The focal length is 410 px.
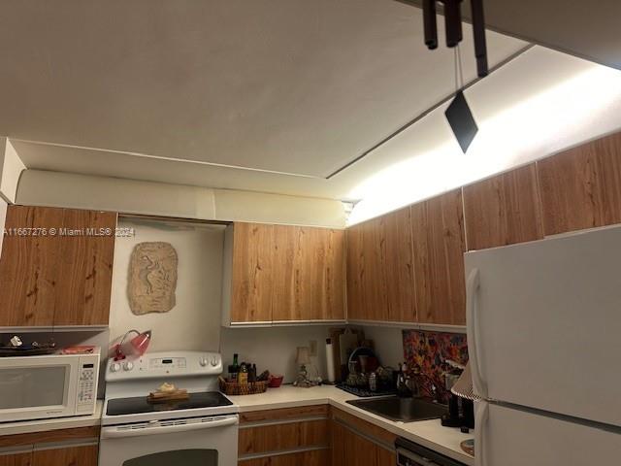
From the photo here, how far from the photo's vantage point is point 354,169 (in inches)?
110

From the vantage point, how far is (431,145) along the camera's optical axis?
7.99 ft

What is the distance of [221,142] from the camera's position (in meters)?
2.30

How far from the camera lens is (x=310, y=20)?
1.32 meters

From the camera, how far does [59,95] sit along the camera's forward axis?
1778 mm

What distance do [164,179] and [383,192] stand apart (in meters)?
1.65

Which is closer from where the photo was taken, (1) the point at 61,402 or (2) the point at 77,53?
(2) the point at 77,53

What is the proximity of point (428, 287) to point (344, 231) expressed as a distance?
1.18 meters

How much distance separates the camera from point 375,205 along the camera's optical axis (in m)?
3.36

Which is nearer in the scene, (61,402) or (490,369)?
(490,369)

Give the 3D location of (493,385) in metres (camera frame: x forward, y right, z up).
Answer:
(1.47, 0.65, -0.54)

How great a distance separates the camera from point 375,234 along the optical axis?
9.82 ft

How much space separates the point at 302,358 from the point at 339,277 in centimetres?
74

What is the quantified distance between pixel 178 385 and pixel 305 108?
221 cm

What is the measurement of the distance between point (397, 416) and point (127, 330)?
6.50ft

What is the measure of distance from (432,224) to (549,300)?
1135mm

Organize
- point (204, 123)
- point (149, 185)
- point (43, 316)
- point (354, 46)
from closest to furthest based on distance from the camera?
1. point (354, 46)
2. point (204, 123)
3. point (43, 316)
4. point (149, 185)

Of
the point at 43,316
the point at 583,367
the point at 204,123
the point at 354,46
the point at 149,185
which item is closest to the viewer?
the point at 583,367

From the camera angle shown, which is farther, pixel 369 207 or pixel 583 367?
pixel 369 207

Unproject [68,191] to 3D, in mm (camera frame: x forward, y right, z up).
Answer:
(2770, -1619, 276)

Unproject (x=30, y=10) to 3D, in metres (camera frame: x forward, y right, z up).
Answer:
(1.27, -0.86, 0.68)

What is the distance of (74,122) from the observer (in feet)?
6.70

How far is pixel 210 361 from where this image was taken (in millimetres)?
3078
